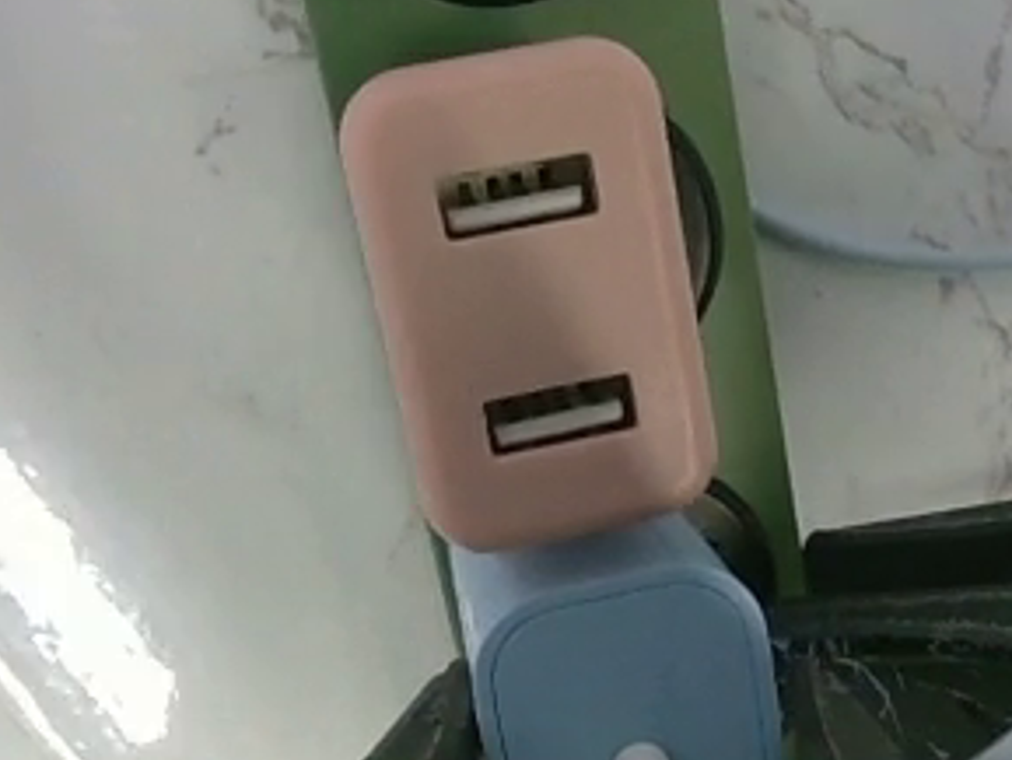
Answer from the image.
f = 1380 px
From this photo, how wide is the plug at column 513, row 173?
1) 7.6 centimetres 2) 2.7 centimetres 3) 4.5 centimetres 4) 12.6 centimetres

2) 2.7 centimetres

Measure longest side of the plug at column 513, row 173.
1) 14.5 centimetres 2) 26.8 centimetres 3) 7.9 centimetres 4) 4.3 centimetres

4) 4.3 centimetres

